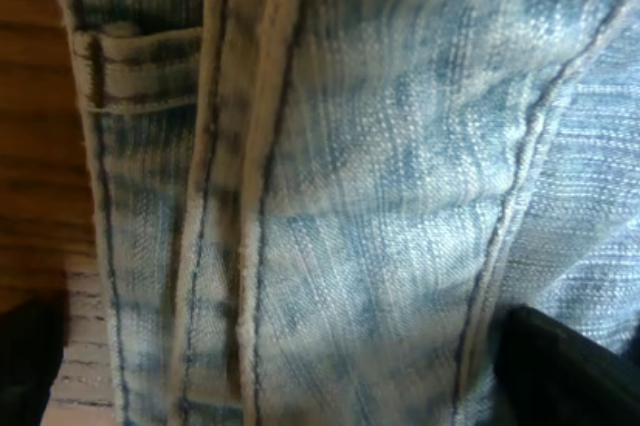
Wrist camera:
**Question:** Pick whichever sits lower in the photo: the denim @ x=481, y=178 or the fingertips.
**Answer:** the fingertips

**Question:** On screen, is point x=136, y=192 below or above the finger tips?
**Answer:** above

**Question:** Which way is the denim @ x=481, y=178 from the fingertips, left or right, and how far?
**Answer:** right 3.4 cm

